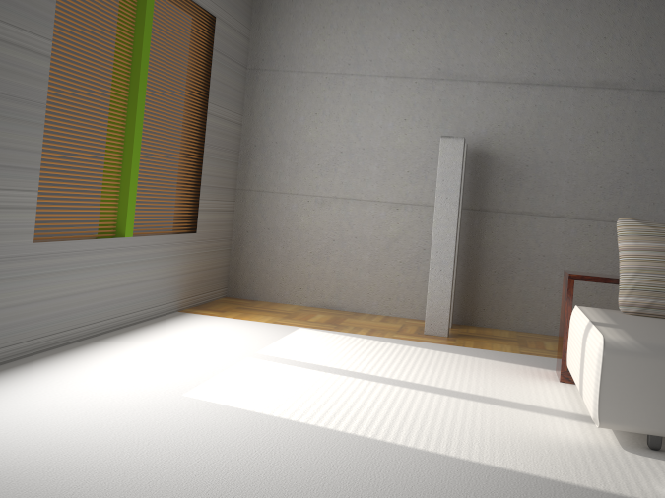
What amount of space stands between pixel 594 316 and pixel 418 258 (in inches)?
130

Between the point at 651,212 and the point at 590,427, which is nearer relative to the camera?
the point at 590,427

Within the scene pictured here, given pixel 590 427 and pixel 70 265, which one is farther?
pixel 70 265

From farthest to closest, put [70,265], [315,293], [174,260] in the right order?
1. [315,293]
2. [174,260]
3. [70,265]

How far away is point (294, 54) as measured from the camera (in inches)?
337

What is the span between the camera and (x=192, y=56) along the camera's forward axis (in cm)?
774

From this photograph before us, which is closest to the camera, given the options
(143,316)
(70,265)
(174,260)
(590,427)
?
(590,427)

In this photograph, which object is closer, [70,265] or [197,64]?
[70,265]

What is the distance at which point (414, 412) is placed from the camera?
4612 mm

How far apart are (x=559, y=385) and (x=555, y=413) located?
35.0 inches

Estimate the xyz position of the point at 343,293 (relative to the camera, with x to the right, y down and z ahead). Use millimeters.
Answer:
(102, 431, 8559)

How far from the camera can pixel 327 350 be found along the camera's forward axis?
6217 mm

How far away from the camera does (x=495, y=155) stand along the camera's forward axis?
8243 millimetres

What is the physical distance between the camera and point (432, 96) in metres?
8.33

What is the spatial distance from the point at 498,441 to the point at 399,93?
4.81 m

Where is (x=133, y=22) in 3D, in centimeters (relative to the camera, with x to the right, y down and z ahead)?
(-143, -163, 611)

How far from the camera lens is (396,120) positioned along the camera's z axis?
839 centimetres

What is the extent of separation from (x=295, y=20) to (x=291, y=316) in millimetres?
2974

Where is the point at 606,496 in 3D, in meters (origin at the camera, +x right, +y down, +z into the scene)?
(1.06, 0.96, 3.54)

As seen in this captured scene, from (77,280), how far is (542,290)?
176 inches

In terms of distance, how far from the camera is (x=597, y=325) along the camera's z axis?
4.76 m

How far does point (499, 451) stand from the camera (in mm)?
4040

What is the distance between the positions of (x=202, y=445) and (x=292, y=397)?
1.08 meters
